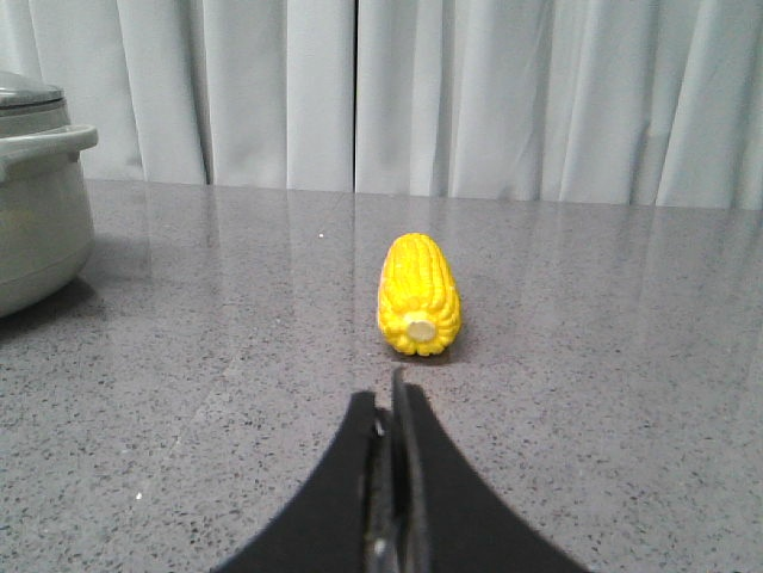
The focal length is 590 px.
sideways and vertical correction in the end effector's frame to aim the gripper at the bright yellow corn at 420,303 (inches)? It's 0.8 in right and 2.6 in down.
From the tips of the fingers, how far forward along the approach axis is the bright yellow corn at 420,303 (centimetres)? That'd be 21.6 cm.
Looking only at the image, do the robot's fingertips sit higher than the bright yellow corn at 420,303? No.
